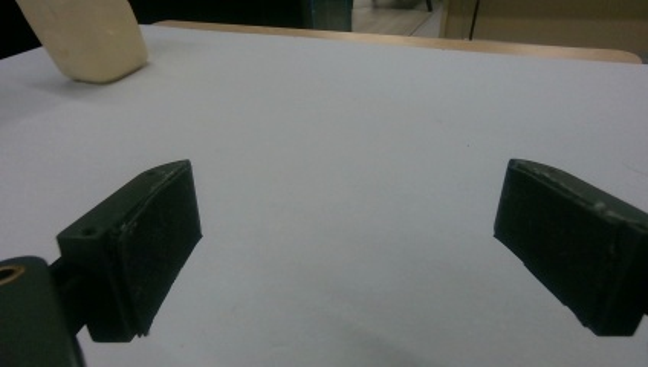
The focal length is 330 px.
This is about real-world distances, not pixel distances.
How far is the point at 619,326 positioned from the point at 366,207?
13.7cm

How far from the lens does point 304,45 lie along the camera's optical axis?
435 mm

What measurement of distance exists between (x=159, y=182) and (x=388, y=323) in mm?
112

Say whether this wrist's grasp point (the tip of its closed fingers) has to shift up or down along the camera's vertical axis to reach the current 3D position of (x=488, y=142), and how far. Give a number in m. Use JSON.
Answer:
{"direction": "up", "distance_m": 0.035}

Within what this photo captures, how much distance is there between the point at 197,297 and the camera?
162mm

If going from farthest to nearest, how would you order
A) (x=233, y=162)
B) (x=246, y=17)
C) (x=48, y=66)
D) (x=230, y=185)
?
(x=246, y=17) → (x=48, y=66) → (x=233, y=162) → (x=230, y=185)

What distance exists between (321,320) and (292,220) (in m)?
0.064

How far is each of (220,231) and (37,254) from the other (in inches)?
4.23

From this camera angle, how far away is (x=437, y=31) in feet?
8.471

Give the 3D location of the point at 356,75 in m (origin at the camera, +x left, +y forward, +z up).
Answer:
(-0.035, 0.346, 0.112)

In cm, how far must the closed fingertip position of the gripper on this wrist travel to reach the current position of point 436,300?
7.2

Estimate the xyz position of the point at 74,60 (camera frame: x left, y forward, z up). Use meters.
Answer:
(0.279, 0.368, 0.137)

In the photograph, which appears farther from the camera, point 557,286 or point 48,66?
point 48,66

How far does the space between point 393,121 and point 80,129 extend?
285 mm

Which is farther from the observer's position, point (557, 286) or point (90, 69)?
point (90, 69)

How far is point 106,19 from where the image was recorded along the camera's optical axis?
1.165ft

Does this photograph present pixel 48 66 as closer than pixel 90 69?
No

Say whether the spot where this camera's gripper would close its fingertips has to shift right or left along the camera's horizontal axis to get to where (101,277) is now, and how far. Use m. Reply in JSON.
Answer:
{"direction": "left", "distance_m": 0.049}

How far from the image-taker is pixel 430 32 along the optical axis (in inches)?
100.68

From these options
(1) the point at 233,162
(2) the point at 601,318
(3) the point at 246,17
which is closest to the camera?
(2) the point at 601,318

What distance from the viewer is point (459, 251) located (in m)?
0.168

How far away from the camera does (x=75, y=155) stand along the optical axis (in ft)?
0.895

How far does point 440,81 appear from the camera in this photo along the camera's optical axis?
1.042 feet

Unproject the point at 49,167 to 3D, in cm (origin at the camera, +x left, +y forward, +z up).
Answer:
(21.7, 26.2, 1.2)

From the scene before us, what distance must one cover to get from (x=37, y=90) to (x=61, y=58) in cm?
5.3

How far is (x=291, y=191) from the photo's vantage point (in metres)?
0.215

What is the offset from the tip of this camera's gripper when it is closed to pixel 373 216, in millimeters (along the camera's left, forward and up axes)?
(-20, 79, -13)
